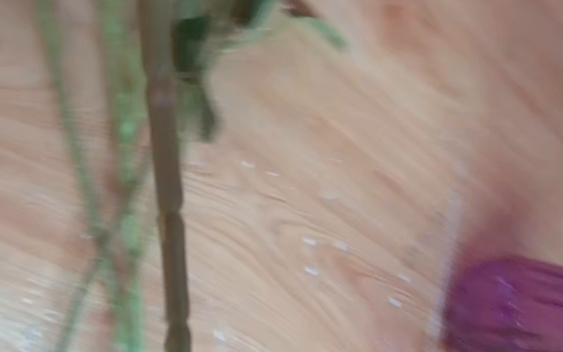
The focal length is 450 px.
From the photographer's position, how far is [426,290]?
372 mm

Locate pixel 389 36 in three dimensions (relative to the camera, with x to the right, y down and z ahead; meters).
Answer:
(0.074, -0.097, 0.359)

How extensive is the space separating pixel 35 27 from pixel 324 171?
19.7cm

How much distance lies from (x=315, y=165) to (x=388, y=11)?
0.130 m

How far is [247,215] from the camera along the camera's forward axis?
27.4 cm

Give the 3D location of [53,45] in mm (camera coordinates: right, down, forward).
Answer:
(-113, -61, 203)

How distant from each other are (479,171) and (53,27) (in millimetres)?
351

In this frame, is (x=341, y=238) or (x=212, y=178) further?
(x=341, y=238)

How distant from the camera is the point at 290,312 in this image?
0.956ft

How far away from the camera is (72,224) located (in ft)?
0.678

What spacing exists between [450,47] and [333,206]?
175 mm

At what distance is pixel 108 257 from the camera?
21.8 cm

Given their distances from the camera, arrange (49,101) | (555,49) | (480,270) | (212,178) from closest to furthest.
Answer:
(49,101) < (212,178) < (480,270) < (555,49)

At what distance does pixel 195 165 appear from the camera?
0.827 ft

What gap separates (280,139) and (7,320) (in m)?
0.184

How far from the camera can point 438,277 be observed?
380 mm

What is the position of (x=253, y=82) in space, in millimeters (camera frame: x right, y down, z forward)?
(-19, -54, 280)

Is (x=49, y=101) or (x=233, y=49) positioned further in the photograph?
(x=233, y=49)

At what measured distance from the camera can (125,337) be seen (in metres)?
0.222

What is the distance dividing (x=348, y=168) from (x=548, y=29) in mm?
293

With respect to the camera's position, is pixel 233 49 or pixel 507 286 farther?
pixel 507 286

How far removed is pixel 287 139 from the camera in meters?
0.296

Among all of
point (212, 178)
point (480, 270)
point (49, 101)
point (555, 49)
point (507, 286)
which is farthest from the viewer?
point (555, 49)
